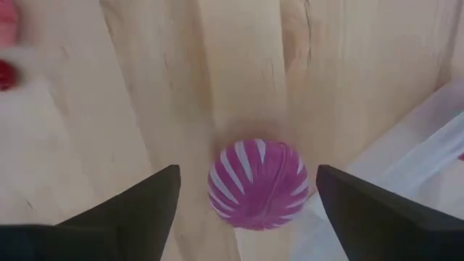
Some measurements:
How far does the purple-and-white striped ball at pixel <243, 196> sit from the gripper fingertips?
0.02 metres away.
